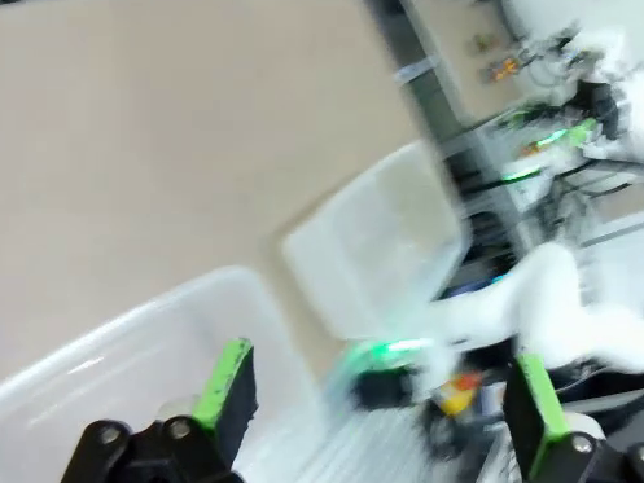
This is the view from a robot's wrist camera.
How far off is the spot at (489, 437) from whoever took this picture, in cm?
107.7 centimetres.
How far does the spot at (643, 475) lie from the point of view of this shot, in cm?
7.5 centimetres.
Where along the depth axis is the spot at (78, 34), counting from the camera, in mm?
487 millimetres.
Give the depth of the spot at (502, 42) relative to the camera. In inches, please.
100.9 inches.
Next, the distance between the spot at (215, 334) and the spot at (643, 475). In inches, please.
19.6 inches.
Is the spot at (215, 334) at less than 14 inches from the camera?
No.
